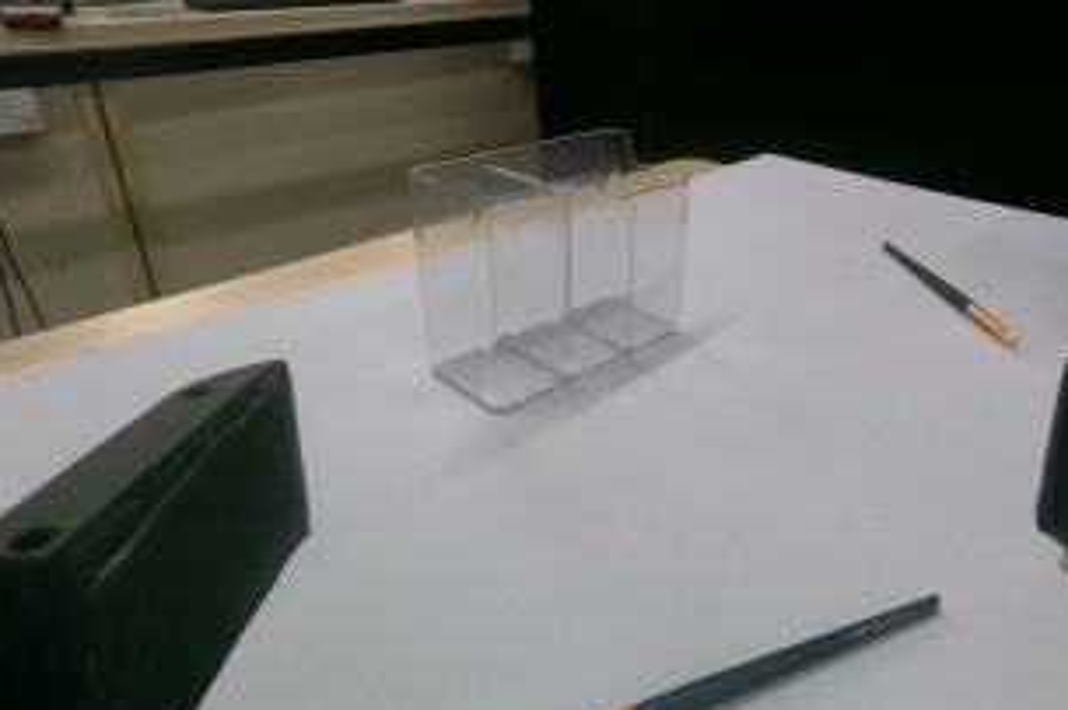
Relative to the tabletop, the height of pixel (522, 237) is 3.2 inches.
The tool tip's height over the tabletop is 5.2 inches.
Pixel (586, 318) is 1.2 inches above the tabletop.
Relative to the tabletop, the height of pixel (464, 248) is 3.0 inches.
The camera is 7.5 inches above the tabletop.
